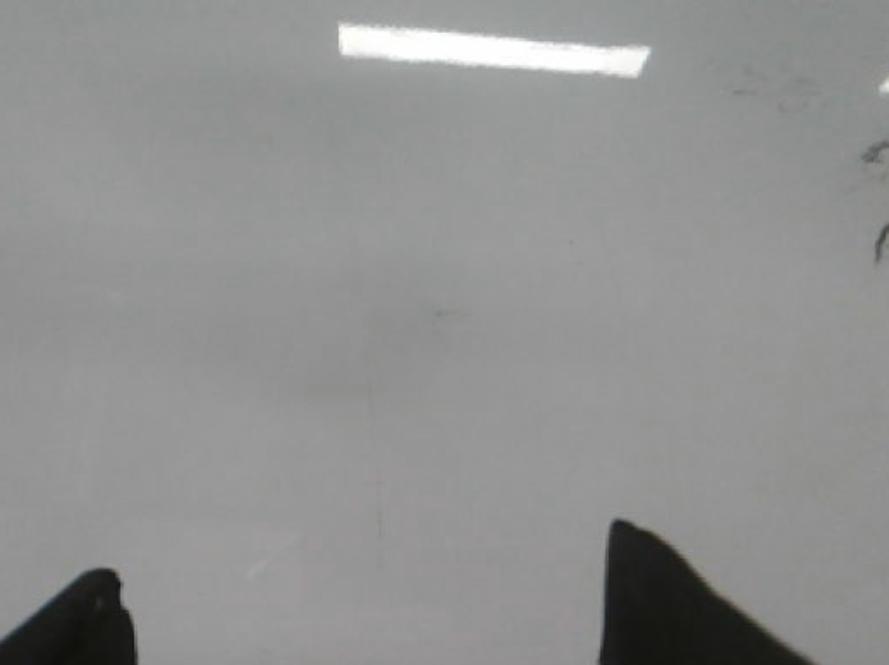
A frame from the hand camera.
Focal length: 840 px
### Please estimate how far the whiteboard near (x=284, y=330) lies ahead of the gripper tips along its pointing axis. Give it in m. Tell me briefly.
0.225 m forward.

### What lateral correction lines the TCP up with the whiteboard near (x=284, y=330) (m)? Tell me briefly.
Just about 0.034 m left.

